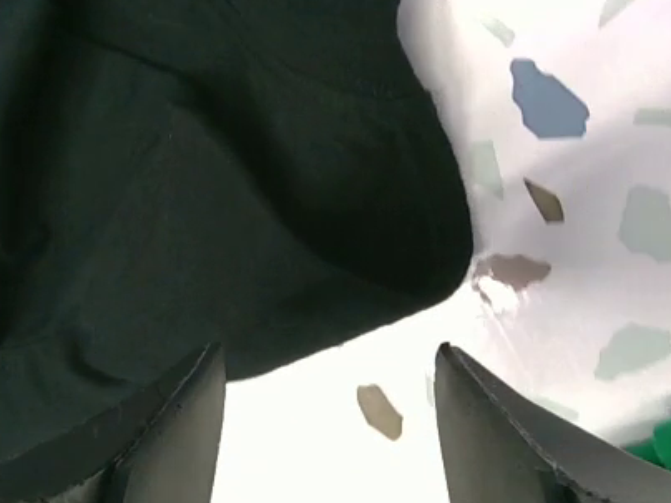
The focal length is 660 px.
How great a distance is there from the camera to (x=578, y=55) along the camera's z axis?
5.60 inches

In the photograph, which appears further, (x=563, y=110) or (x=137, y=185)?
(x=137, y=185)

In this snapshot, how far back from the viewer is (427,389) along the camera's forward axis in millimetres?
189

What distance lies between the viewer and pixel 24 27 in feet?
0.56

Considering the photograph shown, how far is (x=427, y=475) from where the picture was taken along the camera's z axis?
201 mm

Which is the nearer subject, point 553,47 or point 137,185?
point 553,47

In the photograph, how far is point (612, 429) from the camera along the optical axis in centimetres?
16.9

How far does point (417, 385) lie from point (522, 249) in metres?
0.05

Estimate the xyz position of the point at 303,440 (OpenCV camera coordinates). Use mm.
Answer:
(-11, 64, 217)

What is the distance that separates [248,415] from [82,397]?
0.208ft

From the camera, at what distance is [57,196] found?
0.703 ft

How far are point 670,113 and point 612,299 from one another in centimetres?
4.5

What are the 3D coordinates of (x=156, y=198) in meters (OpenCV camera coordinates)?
(-0.052, -0.015, 0.189)

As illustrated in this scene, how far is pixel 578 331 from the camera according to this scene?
16.4 cm

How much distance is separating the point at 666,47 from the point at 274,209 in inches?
3.82

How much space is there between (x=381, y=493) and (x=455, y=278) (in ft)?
0.28

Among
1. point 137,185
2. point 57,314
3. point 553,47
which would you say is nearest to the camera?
point 553,47

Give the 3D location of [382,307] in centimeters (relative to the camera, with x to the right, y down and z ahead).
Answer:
(1.3, 1.5, 17.4)

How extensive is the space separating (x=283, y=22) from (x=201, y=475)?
0.344ft

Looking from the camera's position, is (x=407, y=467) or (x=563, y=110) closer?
(x=563, y=110)

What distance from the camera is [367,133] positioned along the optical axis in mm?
161

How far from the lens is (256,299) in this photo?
0.18 m

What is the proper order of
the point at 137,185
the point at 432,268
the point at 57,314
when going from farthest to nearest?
the point at 57,314
the point at 137,185
the point at 432,268
